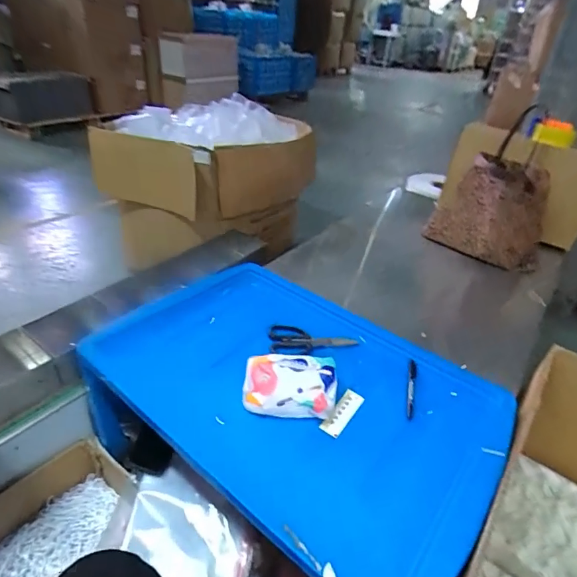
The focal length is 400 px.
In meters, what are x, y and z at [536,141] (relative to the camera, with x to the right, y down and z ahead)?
(0.799, -0.474, 1.301)

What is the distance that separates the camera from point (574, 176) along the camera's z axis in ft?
3.97

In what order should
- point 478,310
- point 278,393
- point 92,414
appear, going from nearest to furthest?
point 278,393 < point 92,414 < point 478,310

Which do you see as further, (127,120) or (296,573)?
(127,120)

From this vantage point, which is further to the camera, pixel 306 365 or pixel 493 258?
pixel 493 258

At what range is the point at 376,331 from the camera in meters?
0.81

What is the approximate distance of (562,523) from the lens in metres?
0.75

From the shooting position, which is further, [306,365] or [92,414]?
[92,414]

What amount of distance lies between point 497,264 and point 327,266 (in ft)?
1.76

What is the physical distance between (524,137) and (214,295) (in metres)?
1.13

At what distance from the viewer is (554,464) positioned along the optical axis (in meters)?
0.86

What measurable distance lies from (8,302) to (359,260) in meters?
1.37

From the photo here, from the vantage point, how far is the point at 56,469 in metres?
0.93

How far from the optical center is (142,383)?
73.6cm

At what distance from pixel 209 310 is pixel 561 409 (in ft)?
2.41

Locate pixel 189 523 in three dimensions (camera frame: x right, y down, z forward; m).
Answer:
(-0.170, 0.402, 0.689)

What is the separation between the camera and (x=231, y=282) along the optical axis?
87.7 cm

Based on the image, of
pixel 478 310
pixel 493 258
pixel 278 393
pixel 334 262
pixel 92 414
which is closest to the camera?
pixel 278 393

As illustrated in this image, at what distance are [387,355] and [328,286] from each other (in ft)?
2.27

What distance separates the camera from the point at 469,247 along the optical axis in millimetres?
1175

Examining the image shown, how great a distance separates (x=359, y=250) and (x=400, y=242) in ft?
0.46

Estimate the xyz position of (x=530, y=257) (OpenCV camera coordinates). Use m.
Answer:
(0.672, -0.086, 1.117)

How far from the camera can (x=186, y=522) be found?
2.267 feet
